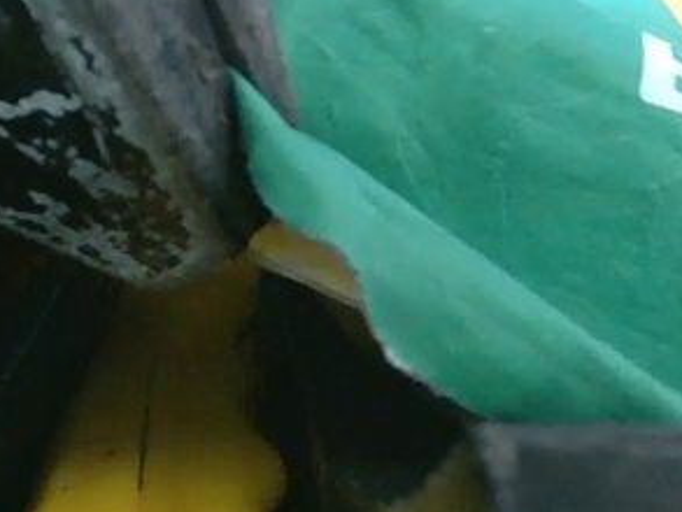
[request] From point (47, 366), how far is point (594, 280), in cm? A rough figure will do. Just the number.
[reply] 5
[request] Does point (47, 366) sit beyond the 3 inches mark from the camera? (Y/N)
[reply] Y
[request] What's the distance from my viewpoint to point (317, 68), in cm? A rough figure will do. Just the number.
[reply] 7
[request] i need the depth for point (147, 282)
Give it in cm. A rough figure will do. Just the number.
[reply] 6
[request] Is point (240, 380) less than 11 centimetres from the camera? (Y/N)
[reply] Y
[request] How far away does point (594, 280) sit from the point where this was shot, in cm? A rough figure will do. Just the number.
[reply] 7
